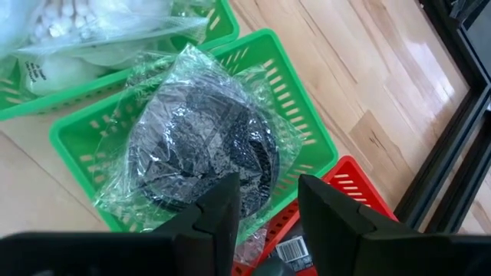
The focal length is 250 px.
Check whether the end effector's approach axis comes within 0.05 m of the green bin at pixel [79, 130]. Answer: No.
